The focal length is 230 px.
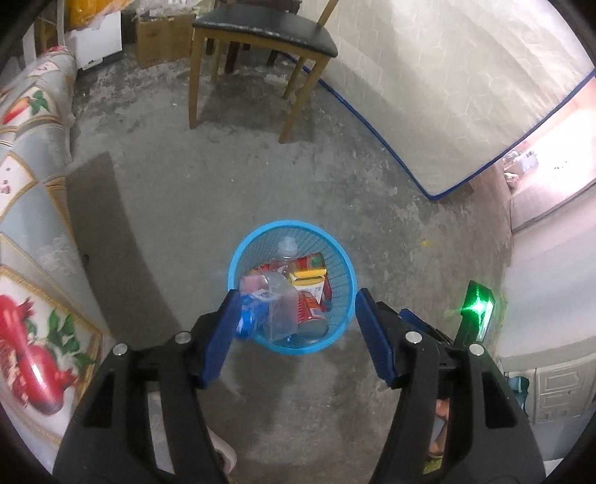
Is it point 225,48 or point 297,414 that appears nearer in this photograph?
point 297,414

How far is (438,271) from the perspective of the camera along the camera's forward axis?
2.888ft

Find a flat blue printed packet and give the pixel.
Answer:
(250, 317)

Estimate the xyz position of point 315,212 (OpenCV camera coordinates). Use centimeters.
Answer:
(5.2, -8.3, 74.4)

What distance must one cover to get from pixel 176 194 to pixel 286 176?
0.36 meters

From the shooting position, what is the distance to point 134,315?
0.44 meters

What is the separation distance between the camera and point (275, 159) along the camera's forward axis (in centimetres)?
76.7

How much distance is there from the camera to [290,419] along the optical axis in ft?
1.56

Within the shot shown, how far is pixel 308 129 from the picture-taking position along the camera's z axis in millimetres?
888

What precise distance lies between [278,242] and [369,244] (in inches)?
16.56

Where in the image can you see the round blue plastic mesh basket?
[291, 224]

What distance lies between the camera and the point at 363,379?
58.8 centimetres

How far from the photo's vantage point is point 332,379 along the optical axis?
0.56 meters

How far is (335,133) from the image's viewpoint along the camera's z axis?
943mm

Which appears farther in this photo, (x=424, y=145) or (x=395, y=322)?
(x=424, y=145)

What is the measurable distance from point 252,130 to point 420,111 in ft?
2.46

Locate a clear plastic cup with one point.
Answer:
[281, 309]

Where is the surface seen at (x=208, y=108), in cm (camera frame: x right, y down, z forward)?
(-35.8, -50.9, 74.8)

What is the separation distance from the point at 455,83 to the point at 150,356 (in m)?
1.15

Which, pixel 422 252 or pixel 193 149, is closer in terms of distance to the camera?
pixel 193 149
